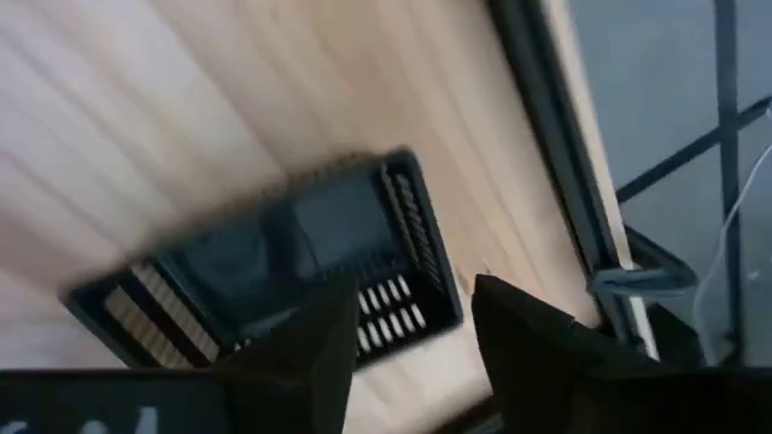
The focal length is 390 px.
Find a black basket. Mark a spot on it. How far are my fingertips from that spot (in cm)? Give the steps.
Where the fingertips would meet: pixel (423, 287), depth ~ 10.9 cm
Black basket: pixel (175, 311), depth ~ 22.9 cm
Ahead = object depth - fingertip depth = 22.9 - 10.9 = 12.0 cm
Right of the fingertips ~ -13.4 cm
Down from the fingertips ~ 3.5 cm
Distance = sqrt(ahead**2 + right**2 + down**2) = sqrt(12.0**2 + (-13.4)**2 + 3.5**2) = 18.3 cm
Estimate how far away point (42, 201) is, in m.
0.20
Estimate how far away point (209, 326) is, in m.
0.25
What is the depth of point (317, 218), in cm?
24.4
